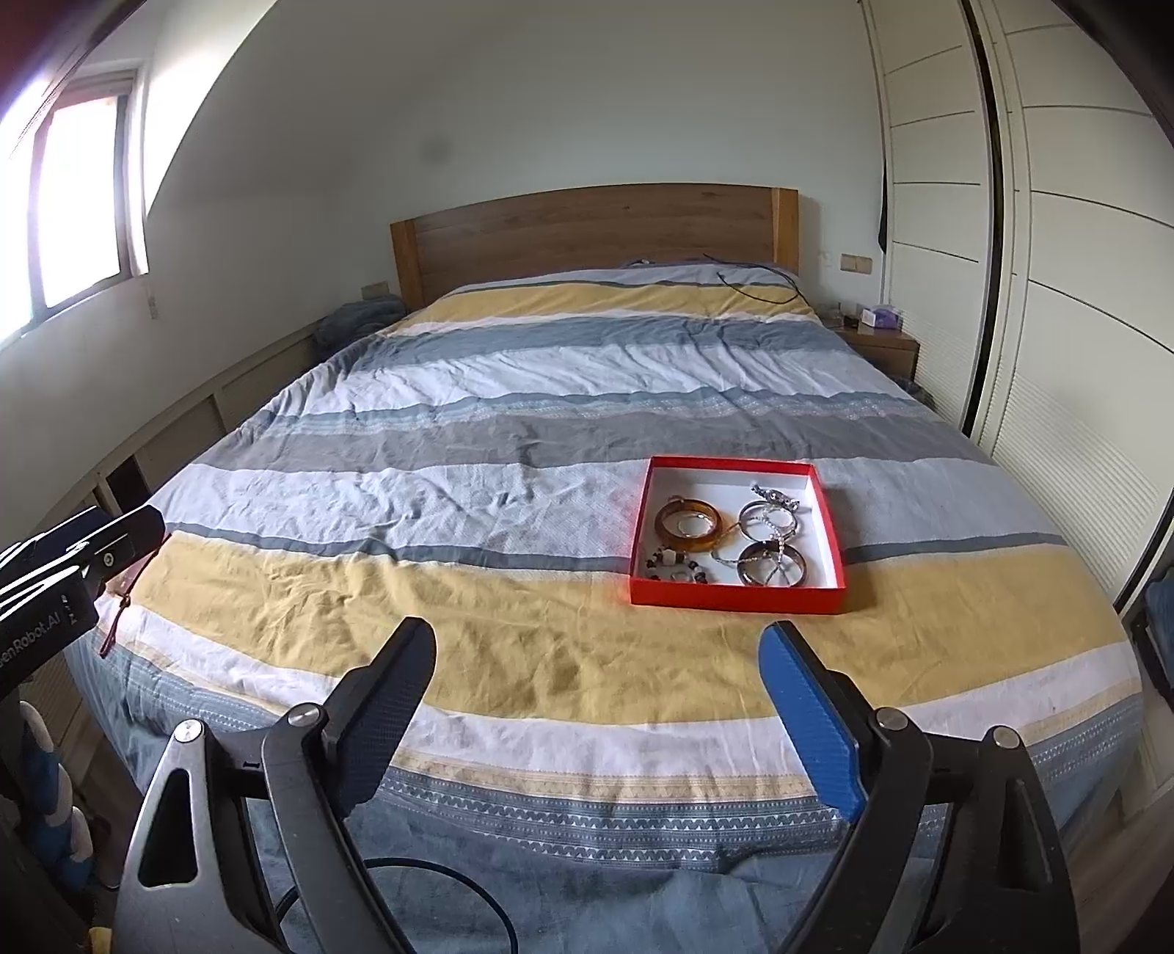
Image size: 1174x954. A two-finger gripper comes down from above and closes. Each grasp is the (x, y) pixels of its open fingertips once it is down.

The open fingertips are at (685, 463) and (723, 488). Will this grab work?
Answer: Yes

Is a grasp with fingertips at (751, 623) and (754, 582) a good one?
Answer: Yes

